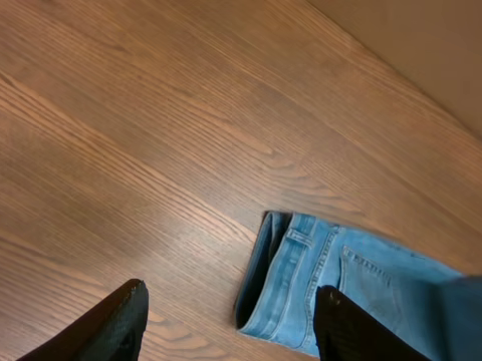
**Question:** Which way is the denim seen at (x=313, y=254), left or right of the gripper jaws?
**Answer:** right

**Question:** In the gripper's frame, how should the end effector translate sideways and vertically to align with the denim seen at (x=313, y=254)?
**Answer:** 0.113 m to the right, 0.220 m down

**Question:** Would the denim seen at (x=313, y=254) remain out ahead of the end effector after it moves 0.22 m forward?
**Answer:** yes

